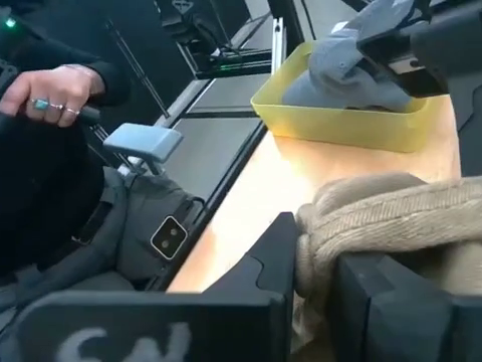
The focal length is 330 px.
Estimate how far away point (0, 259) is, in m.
0.648
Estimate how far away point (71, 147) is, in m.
0.704
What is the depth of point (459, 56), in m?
0.128
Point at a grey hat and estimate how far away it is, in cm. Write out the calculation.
Pixel: (334, 85)
Endpoints: (345, 107), (349, 28)
Span in pixels = √((349 - 345)² + (107 - 28)²) = 79 px
Actual span ≈ 9.2 cm
Depth = focal length · actual span / span in pixels = 330 · 9.2 / 79 = 38.4 cm
